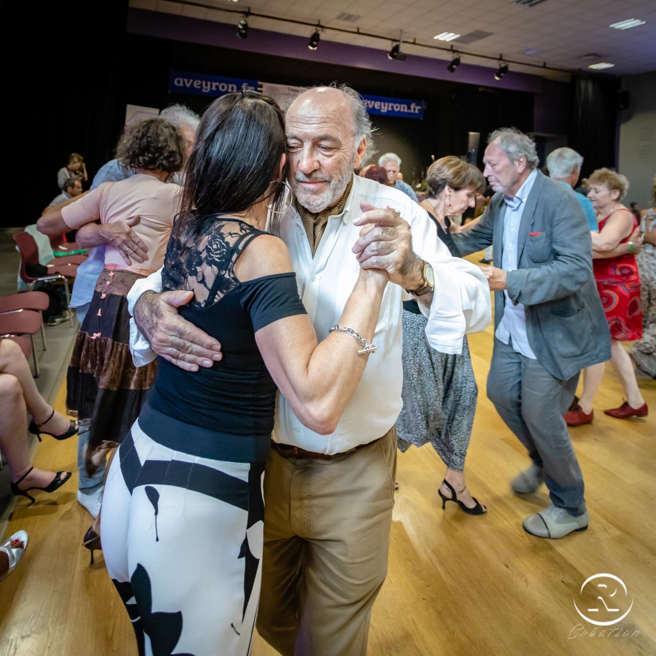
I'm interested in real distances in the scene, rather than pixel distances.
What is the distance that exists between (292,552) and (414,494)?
1482mm

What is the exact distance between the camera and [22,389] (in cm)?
264

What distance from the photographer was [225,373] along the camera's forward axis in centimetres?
104

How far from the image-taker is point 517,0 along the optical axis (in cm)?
866

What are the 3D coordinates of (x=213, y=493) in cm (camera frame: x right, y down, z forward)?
(-22, 32, 100)

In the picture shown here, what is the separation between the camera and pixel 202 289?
102 centimetres

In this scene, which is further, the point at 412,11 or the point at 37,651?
the point at 412,11

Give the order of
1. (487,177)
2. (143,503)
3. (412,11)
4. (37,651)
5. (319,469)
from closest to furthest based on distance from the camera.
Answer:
(143,503) < (319,469) < (37,651) < (487,177) < (412,11)

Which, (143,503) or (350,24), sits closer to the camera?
(143,503)

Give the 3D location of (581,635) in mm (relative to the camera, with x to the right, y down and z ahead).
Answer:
(942, 1142, 1943)

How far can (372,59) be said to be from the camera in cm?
1166

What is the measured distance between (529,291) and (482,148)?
490 inches

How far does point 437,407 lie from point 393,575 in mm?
781

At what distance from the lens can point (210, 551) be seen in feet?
3.20

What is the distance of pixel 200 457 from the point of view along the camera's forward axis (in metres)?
1.02

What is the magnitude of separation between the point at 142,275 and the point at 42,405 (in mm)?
1218

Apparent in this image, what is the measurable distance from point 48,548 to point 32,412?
78cm

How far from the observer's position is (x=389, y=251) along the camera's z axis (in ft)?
3.53

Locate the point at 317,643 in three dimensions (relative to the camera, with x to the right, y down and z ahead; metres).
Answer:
(-0.03, 0.82, 1.36)

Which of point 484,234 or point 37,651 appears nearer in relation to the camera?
point 37,651

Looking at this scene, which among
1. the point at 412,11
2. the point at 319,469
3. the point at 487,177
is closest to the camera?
the point at 319,469

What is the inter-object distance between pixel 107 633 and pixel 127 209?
161cm

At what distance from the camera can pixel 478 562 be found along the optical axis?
2316 mm
